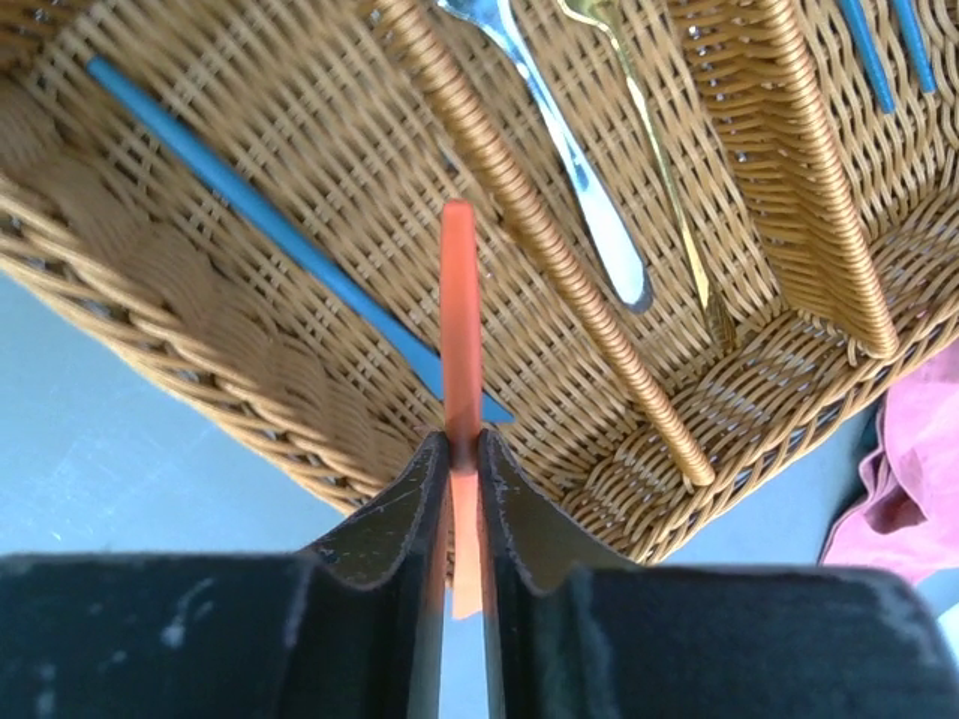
The silver fork at (x=618, y=253) lies roughly 12.1 cm from the fingertips.
Moving straight along its axis, the tool tip reaches the level of the blue utensil at (x=177, y=138) after 7.8 cm.
Relative to the end effector, the blue utensil at (x=177, y=138) falls on the left.
